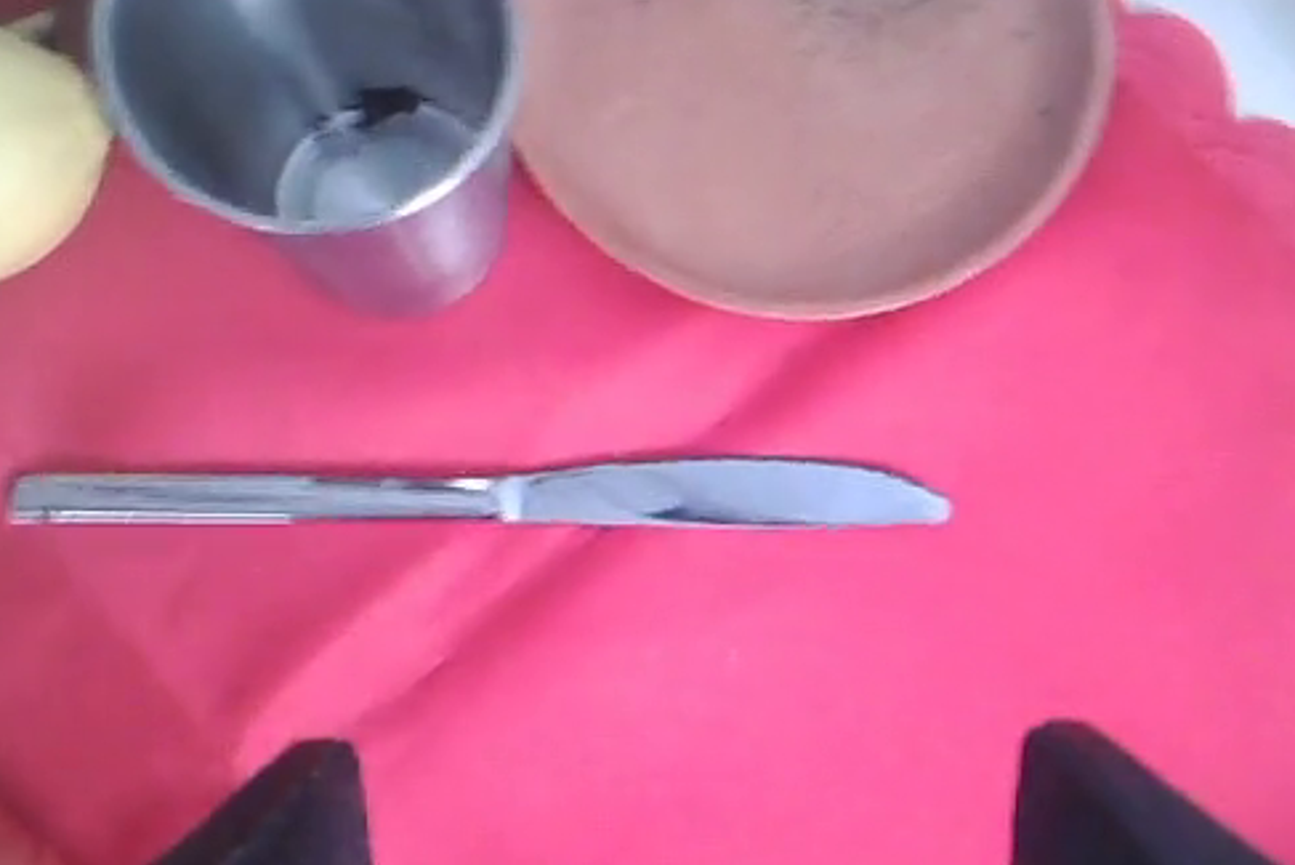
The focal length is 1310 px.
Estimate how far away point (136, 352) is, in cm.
31.3
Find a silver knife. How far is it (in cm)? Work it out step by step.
Position in the image: (477, 501)
Edges: (9, 491), (934, 491)
Apparent size = 934 - 9 = 925 px
True size: about 21.3 cm
Distance from the camera = focal length * true size / apparent size = 1310 * 21.3 / 925 = 30.2 cm
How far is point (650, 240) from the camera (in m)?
0.316
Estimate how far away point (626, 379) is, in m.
0.314
